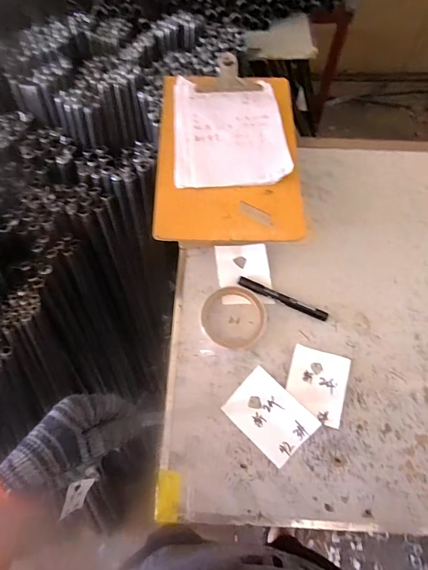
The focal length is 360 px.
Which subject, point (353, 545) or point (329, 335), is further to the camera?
point (353, 545)

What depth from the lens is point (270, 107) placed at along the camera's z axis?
1.720 ft

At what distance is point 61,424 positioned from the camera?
0.334 m

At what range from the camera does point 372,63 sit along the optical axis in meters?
1.822

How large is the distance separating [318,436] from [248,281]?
229 millimetres

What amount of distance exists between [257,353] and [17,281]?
0.453 metres

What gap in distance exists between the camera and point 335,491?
0.445 meters

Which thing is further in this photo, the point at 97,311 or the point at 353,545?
the point at 353,545

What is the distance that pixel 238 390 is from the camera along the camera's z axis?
48.1cm

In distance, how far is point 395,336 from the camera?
517mm

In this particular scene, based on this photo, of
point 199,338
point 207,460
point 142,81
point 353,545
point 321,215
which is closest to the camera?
point 207,460

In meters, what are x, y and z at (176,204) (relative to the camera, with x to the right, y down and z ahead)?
(-0.049, -0.105, 0.463)

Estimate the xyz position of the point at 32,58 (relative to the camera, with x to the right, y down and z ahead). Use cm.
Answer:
(-35.2, -44.2, 68.7)

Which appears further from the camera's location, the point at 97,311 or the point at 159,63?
the point at 97,311

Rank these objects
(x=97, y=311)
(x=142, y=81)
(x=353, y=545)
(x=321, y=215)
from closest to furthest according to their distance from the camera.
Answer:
(x=321, y=215) → (x=142, y=81) → (x=97, y=311) → (x=353, y=545)

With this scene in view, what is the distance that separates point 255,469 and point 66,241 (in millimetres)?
515

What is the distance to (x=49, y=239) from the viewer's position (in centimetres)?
67.6

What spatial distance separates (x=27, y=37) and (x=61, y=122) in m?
0.168

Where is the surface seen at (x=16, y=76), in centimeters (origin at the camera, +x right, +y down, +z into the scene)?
(-39.0, -41.1, 69.6)

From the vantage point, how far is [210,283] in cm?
54.1

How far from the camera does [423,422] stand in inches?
18.79

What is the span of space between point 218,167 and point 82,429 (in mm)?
355

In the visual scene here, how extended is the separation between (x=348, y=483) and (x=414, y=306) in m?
0.267
